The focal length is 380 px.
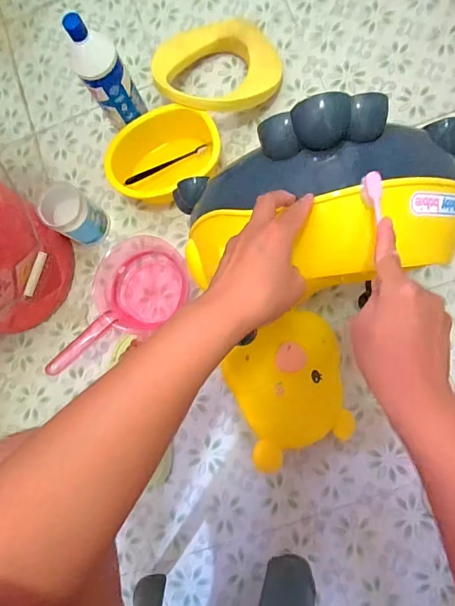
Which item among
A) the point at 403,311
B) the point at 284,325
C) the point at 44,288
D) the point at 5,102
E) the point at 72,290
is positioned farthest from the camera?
the point at 5,102

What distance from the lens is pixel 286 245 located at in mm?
292

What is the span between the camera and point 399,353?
0.860 feet

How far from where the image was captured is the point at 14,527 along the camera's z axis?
0.188 meters

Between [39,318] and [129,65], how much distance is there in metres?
0.565

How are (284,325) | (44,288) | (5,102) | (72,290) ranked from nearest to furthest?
1. (284,325)
2. (44,288)
3. (72,290)
4. (5,102)

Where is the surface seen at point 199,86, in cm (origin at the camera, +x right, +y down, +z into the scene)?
(-5.9, -46.1, 81.7)

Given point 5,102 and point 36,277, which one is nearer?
point 36,277

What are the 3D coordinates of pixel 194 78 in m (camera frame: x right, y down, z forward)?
(-0.071, -0.476, 0.814)

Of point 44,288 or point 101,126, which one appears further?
point 101,126

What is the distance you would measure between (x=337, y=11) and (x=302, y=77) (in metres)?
0.165

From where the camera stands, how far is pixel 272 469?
0.549 metres

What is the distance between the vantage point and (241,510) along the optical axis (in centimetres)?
68.3

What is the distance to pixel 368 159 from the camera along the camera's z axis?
1.419 feet

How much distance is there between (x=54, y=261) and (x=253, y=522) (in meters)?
0.589

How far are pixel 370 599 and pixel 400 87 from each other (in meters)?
0.940

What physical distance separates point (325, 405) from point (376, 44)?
2.374ft

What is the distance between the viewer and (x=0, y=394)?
76.4 cm

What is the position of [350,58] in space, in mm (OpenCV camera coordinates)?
(251, -498, 783)

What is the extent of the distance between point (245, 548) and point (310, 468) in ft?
0.604

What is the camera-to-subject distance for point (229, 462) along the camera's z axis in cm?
69.0

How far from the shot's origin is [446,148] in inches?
17.34

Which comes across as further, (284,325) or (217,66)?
(217,66)
